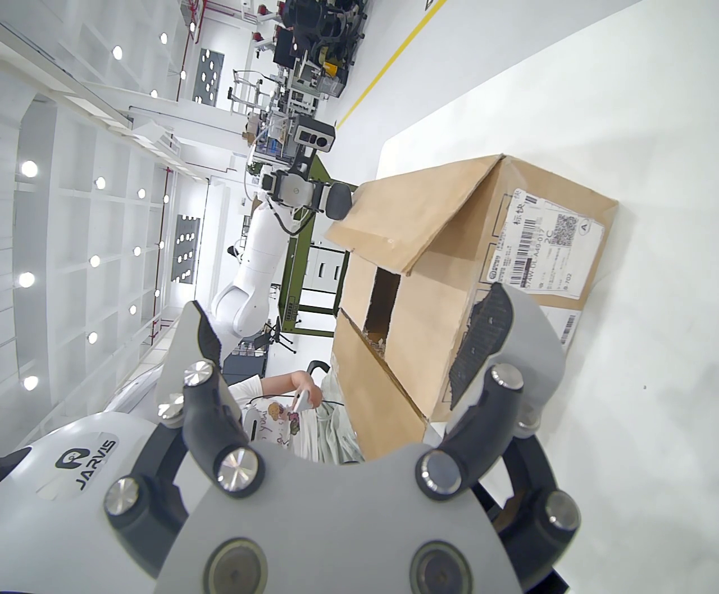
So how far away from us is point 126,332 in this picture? About 573.7 cm
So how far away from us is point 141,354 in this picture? About 600.6 cm
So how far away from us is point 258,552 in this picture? About 4.6 cm
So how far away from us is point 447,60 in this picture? About 161.2 cm
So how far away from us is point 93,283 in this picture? About 464.7 cm
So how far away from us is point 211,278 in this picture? About 672.7 cm
